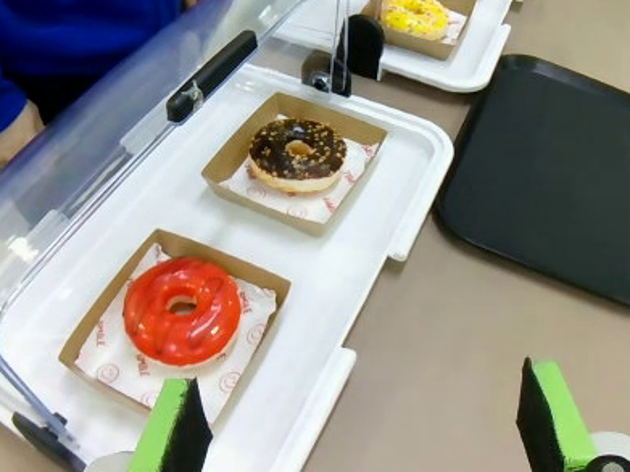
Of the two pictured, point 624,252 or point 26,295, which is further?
point 624,252

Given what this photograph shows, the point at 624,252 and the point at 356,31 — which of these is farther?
the point at 356,31

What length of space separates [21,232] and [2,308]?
4.4 cm

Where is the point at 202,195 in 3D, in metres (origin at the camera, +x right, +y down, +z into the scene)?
(-0.108, -0.038, 0.553)

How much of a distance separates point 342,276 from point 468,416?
0.160 m

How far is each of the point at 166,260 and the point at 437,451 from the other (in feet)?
0.893

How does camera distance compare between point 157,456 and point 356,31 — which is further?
point 356,31

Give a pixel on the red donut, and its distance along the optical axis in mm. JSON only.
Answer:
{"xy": [184, 310], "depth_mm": 451}

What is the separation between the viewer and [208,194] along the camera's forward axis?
555 millimetres

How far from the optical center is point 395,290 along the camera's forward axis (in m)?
0.501

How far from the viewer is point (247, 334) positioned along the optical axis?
1.505 ft

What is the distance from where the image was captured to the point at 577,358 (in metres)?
0.461

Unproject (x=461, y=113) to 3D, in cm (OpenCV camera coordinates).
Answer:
(17.0, -14.1, 65.2)

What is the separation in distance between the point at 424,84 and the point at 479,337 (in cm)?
34.0

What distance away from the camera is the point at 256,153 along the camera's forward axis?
1.816 feet

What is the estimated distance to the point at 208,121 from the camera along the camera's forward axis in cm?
61.8

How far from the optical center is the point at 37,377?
1.400ft

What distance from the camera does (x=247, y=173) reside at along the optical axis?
0.567 meters
